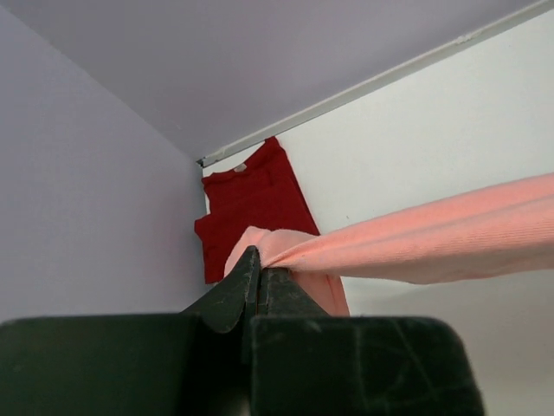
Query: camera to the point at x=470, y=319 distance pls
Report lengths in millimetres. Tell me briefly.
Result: Its depth is about 458 mm.
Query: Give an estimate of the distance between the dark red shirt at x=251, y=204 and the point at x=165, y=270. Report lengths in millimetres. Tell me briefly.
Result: 192 mm or so.
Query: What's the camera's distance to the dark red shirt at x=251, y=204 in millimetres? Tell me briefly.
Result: About 637 mm.
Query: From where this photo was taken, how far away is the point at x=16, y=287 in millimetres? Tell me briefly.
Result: Maybe 342 mm.
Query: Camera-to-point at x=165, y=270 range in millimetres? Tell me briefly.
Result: 566 mm from the camera.
